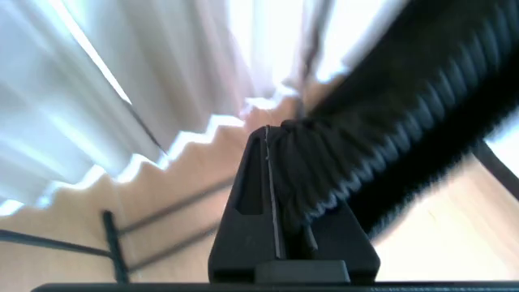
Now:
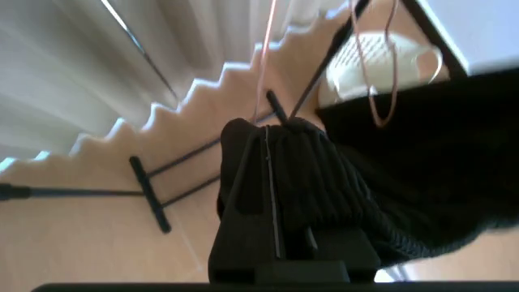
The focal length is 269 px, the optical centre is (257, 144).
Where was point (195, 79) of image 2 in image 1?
[181, 132]
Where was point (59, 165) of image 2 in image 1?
[27, 217]
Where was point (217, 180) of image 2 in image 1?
[196, 241]
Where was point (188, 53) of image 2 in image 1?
[176, 102]
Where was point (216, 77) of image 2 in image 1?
[205, 132]
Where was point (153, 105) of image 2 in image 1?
[136, 157]
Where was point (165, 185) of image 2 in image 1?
[136, 245]
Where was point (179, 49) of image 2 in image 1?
[166, 97]
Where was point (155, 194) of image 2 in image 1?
[123, 254]
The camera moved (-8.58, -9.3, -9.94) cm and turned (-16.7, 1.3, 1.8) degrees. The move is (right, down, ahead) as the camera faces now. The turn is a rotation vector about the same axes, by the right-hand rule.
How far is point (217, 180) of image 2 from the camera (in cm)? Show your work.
Match in image 1: (196, 241)
Lens distortion: small
Without the rotation = (196, 241) rotated by (16.7, -1.3, -1.8) degrees = (195, 161)
Disparity in x = 195 - 217 = -22 px
Pixels from centre = 195 - 257 = -62 px
Depth = (focal length * move right - pixels from centre * move ahead) / disparity = (269 * (-8.58) - (-62) * (-9.94)) / (-22) = (-2308.02 - 616.28) / (-22) = -2924.3 / (-22) = 132.9 cm
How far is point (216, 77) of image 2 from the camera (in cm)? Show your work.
Match in image 1: (205, 132)
Lens distortion: small
Without the rotation = (205, 132) rotated by (16.7, -1.3, -1.8) degrees = (194, 52)
Disparity in y = 52 - 77 = -25 px
Pixels from centre = 52 - 144 = -92 px
Depth = (focal length * move down - pixels from centre * move ahead) / disparity = (269 * (-9.3) - (-92) * (-9.94)) / (-25) = (-2501.7 - 914.48) / (-25) = -3416.18 / (-25) = 136.6 cm
